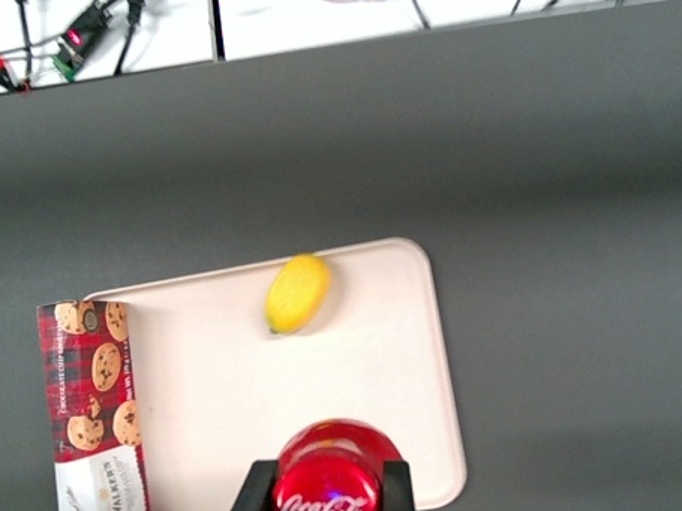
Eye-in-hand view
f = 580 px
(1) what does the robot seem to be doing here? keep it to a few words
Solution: moving a coca-cola container over a tray
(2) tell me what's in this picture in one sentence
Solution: a black gripper holds a red coca-cola container over a pale tray with a yellow lemon on it, with a red box of walker's chocolate chip cookies at the left edge.
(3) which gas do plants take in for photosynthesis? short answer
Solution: carbon dioxide
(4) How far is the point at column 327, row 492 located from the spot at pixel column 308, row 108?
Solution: 533 mm
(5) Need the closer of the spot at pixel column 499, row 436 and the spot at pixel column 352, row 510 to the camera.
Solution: The spot at pixel column 352, row 510
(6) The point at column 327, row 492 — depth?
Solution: 126 mm
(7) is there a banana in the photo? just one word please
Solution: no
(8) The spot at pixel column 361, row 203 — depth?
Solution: 597 mm
